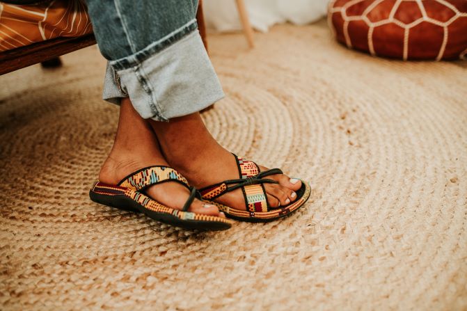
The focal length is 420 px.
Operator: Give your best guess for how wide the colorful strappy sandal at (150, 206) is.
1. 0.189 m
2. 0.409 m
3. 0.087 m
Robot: 3
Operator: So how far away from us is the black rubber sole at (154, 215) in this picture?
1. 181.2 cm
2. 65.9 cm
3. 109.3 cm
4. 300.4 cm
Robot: 2
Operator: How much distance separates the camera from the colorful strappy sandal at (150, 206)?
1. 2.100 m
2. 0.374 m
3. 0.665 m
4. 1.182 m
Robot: 3
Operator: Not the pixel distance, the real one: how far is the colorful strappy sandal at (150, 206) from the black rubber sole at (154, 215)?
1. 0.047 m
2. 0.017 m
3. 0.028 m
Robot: 2
